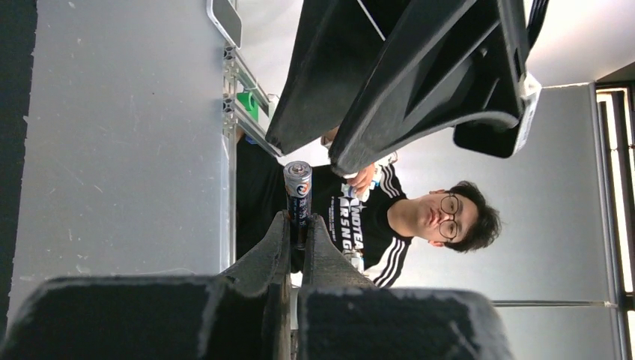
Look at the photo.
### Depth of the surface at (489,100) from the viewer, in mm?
150

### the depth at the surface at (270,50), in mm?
1322

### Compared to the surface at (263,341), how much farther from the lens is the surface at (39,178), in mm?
214

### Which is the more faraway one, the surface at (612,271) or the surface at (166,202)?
surface at (612,271)

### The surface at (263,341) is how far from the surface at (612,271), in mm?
3018

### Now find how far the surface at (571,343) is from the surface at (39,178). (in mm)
2967

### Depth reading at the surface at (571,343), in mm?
2186

